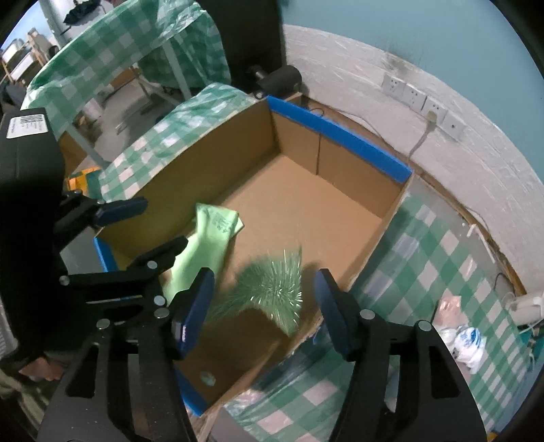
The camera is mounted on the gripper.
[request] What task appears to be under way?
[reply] Moving green items into or out of a box.
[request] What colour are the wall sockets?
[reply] The wall sockets are white.
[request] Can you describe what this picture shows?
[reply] A black gripper reaches over an open cardboard box with pale green items inside, on a table with a green and white checked covering.
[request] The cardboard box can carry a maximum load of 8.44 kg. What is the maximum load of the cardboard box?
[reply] The cardboard box can carry up to 8.44 kg.
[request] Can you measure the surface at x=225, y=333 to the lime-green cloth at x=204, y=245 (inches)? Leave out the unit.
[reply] 4.7
